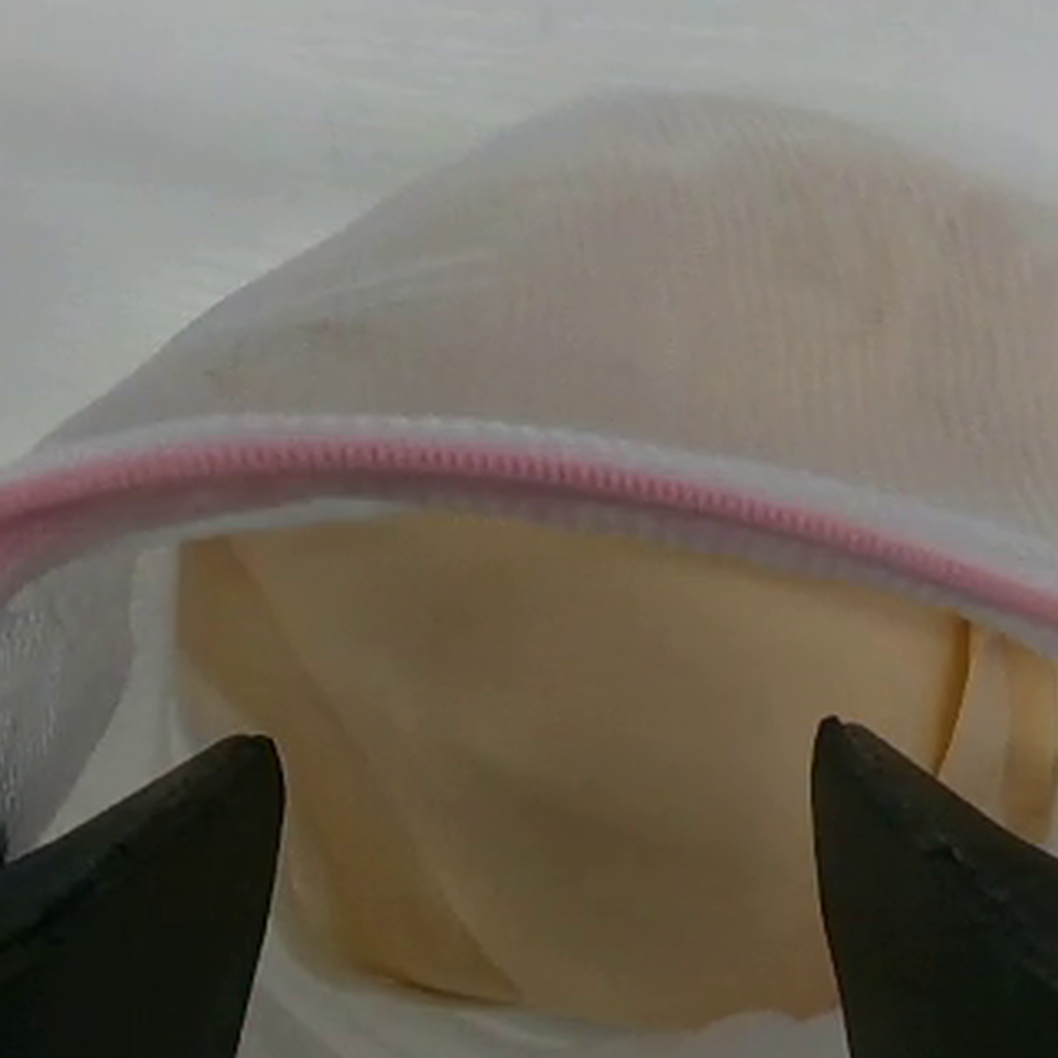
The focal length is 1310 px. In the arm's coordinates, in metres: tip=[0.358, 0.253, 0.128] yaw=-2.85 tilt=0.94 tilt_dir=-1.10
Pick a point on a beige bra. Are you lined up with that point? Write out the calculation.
Beige bra: at (542, 730)
Going straight down, the gripper lands at: (675, 716)
Offset right in the image: about -0.024 m
Offset up in the image: about -0.002 m
Image right, in the arm's axes = (cos(yaw), sin(yaw)) = (cos(-2.85), sin(-2.85)) = (-0.958, -0.287)
Image up, in the arm's axes = (-sin(yaw), cos(yaw)) = (0.287, -0.958)
Move = offset right * image right + offset up * image up = -0.024 * (-0.958, -0.287) + (-0.002) * (0.287, -0.958) = (0.022, 0.009) m
Goal = tip + move = (0.358, 0.253) + (0.022, 0.009) = (0.380, 0.262) m
Length of the move = sqrt(0.022^2 + 0.009^2) = 0.024 m
Lined up (within 0.02 m)? 0.024 >= 0.02, so no
